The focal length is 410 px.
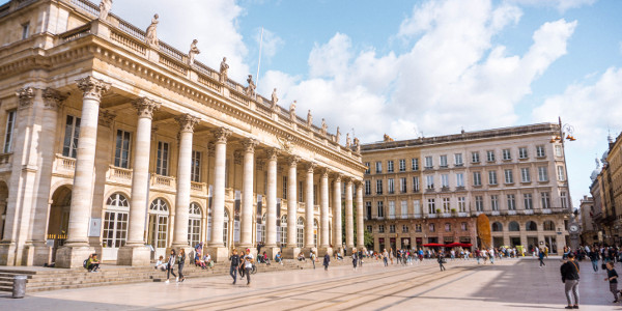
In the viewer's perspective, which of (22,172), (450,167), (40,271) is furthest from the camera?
(450,167)

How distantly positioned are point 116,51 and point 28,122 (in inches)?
215

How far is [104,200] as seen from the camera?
22469mm

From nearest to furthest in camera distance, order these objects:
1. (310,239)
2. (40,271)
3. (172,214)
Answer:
(40,271) < (172,214) < (310,239)

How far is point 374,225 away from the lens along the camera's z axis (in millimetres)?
63062

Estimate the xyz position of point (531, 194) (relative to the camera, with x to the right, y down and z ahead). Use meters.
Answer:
(29.66, 5.23, 55.47)

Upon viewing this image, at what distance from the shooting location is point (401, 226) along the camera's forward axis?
61.3 metres

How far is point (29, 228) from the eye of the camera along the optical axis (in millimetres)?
18844

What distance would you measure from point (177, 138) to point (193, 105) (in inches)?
150

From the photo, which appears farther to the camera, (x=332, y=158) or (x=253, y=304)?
(x=332, y=158)

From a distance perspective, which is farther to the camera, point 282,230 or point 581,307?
point 282,230

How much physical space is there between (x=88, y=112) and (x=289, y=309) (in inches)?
544

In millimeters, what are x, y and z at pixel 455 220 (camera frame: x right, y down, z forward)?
(20437, 9156, 58219)

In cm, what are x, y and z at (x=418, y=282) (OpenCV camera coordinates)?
(480, 568, 1842)

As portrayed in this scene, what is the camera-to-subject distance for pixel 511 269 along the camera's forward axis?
27.8m

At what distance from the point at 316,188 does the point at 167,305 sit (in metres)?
33.7

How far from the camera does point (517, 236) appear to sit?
55.4m

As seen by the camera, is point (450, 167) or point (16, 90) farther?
point (450, 167)

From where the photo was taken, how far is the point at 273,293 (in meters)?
14.3

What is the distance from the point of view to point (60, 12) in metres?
20.9

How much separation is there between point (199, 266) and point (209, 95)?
10.1 meters

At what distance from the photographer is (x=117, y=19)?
21.7 meters

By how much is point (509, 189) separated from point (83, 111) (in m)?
54.0
